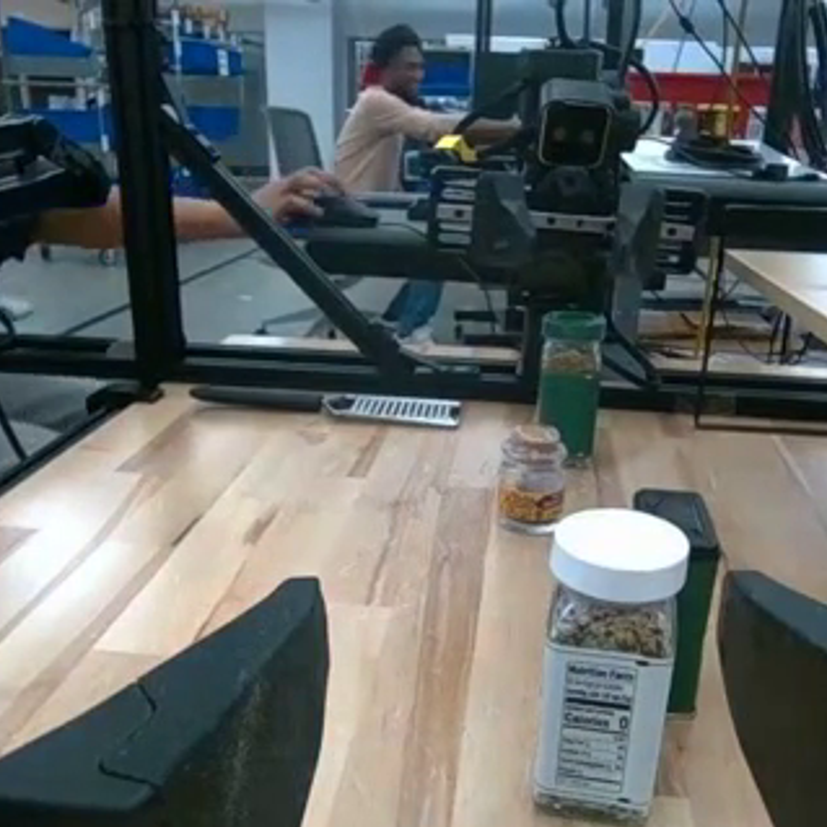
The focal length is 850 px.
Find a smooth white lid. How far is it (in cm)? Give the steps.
Pixel: (618, 545)
Endpoints: (552, 544), (685, 566)
Apparent size = sqrt((685 - 552)**2 + (566 - 544)**2) = 135 px
True size ~ 4.2 cm
Depth = focal length * true size / apparent size = 850 * 4.2 / 135 = 26.4 cm
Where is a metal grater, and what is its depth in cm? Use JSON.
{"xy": [434, 413], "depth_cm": 71.6}
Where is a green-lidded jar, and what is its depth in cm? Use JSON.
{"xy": [571, 359], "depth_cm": 58.0}
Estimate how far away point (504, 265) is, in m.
0.53
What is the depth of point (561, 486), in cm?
52.3
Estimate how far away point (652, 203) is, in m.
0.54
